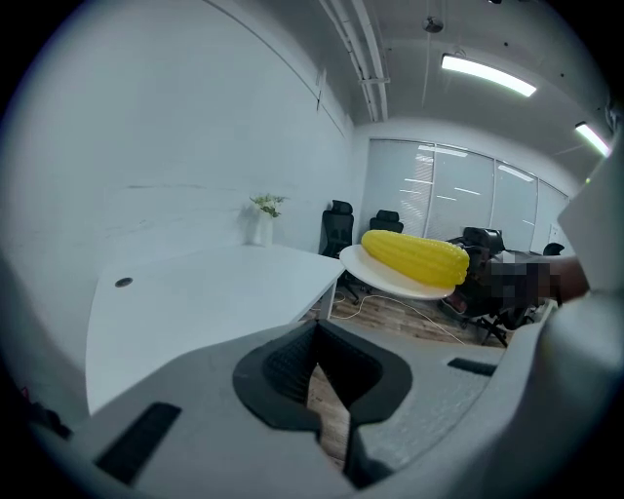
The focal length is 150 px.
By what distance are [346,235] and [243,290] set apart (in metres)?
1.836

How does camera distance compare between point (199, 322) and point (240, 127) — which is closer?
point (199, 322)

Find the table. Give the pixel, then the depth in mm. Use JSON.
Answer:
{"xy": [194, 291], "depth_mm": 345}

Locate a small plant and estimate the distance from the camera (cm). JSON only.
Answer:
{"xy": [266, 209], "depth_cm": 82.7}

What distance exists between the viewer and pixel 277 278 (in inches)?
20.09

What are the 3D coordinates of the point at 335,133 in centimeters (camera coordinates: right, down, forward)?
(29.9, -156.4, 167.0)

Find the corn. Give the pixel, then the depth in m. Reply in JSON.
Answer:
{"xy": [414, 258], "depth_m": 0.155}

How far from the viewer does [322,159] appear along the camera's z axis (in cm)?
151.4

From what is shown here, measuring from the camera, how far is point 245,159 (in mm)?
739

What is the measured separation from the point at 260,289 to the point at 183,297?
0.724ft

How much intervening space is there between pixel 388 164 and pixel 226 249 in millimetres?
2753

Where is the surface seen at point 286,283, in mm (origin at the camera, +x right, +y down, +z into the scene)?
(-92, 114, 484)

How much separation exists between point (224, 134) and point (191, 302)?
0.796 m

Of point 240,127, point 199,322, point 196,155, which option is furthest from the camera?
point 240,127

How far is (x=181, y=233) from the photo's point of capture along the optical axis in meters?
0.540

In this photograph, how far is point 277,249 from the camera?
84.9 centimetres

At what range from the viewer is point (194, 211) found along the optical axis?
22.58 inches

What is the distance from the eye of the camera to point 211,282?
412 millimetres

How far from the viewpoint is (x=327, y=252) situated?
1.865m

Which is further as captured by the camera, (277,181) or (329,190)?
(329,190)
